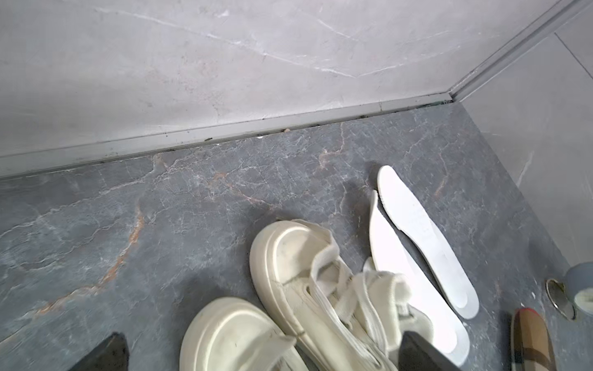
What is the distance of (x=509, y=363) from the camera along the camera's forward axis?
1.444ft

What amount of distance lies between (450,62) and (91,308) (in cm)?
70.2

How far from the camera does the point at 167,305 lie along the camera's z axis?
0.804ft

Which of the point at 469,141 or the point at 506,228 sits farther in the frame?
the point at 469,141

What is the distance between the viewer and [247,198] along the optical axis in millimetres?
335

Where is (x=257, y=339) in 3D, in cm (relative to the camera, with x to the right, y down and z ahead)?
(-3.4, 12.2, 22.8)

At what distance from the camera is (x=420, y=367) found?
8.7 cm

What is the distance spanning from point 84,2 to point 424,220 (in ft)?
1.594

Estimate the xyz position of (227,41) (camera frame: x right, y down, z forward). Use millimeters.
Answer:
(-70, -132, 270)

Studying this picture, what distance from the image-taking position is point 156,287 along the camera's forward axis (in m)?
0.246

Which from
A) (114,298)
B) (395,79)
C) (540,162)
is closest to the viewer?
(114,298)

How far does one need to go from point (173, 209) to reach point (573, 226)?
0.837 metres

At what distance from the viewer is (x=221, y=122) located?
36.5 centimetres

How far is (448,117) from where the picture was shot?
680 mm

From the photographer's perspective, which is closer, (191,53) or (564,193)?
(191,53)

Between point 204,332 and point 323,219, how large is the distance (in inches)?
8.29

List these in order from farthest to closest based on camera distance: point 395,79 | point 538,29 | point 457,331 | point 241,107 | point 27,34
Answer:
point 538,29, point 395,79, point 457,331, point 241,107, point 27,34

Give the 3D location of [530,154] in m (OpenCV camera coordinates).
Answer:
(0.530, -0.064, 0.713)

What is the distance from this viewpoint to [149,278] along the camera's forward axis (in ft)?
0.806

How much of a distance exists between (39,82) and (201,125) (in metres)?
0.167

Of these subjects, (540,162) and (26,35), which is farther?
(540,162)

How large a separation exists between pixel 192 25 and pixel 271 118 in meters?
0.190

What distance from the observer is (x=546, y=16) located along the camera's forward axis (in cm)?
62.8
